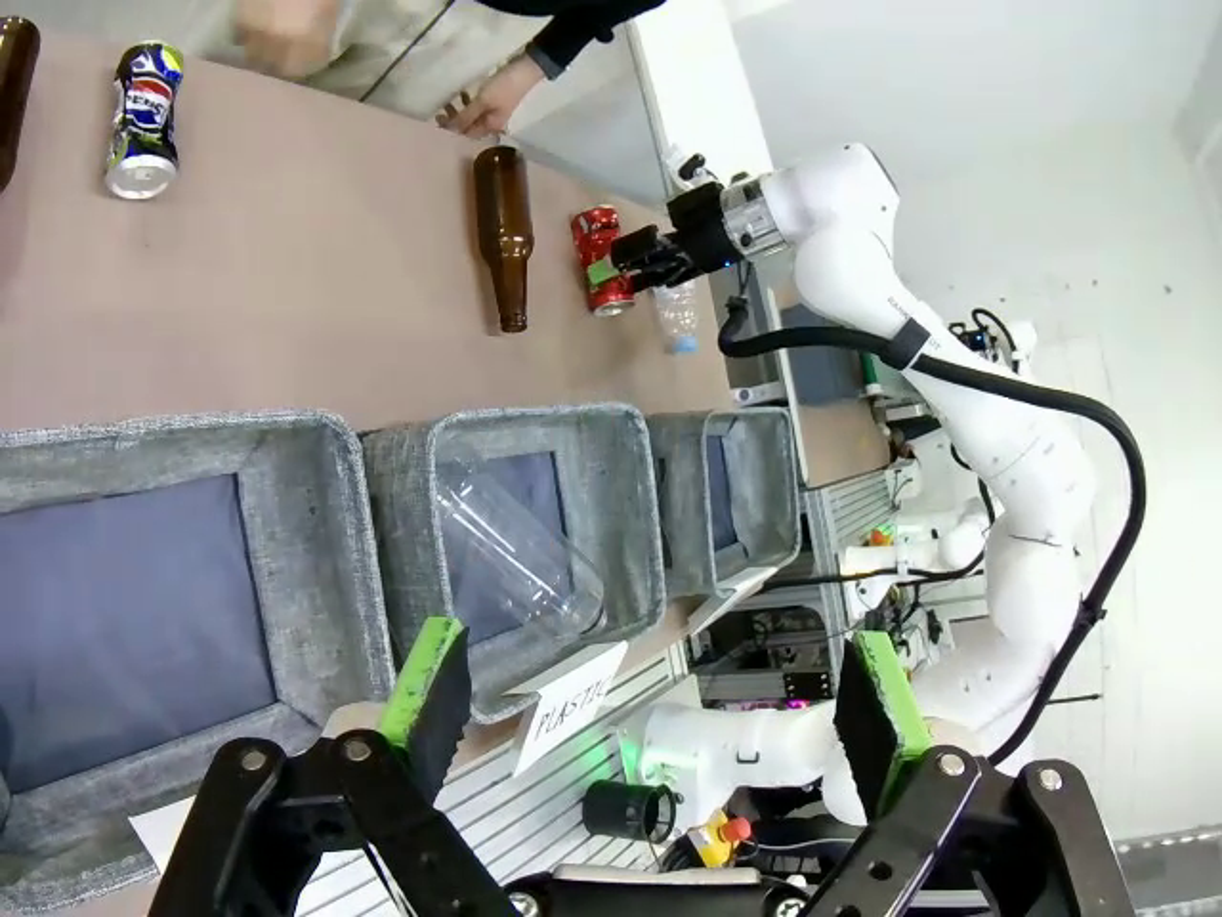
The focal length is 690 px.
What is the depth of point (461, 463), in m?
0.598
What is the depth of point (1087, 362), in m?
2.548
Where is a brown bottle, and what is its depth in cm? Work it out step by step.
Position in the image: (503, 195)
Opposite edges: (479, 242), (532, 236)
Size in the image = √((532 − 479)² + (242 − 236)²) = 53 px
Real size ≈ 5.3 cm
Depth = focal length × real size ÷ size in the image = 690 × 5.3 ÷ 53 = 69.0 cm
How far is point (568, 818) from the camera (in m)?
0.832
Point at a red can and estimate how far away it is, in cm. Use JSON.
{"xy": [596, 228], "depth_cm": 79.1}
